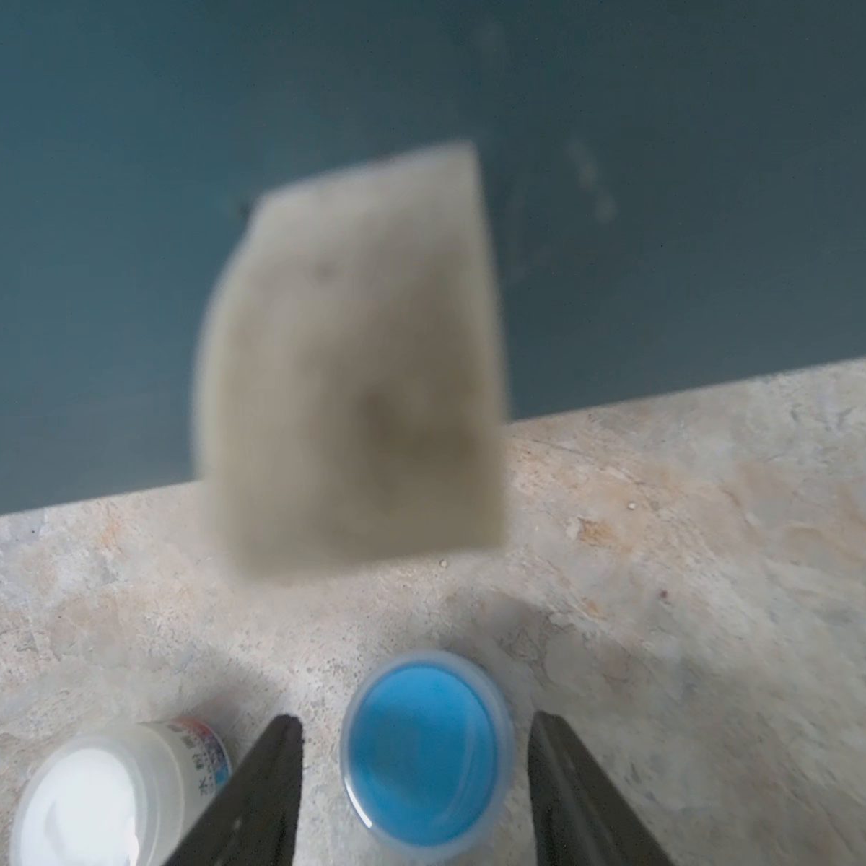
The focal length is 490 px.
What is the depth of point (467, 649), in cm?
12.7
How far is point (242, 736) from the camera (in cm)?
13.2
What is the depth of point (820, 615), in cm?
11.3
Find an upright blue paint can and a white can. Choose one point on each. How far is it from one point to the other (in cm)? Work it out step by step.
Upright blue paint can: pixel (426, 758), depth ≈ 8.9 cm
White can: pixel (96, 803), depth ≈ 10.1 cm
Gap in the image plane ≈ 7.1 cm
Depth gap = 10.1 − 8.9 = 1.2 cm
Total distance = √(gap in the image plane² + depth gap²) = √(7.1² + 1.2²) = 7.2 cm
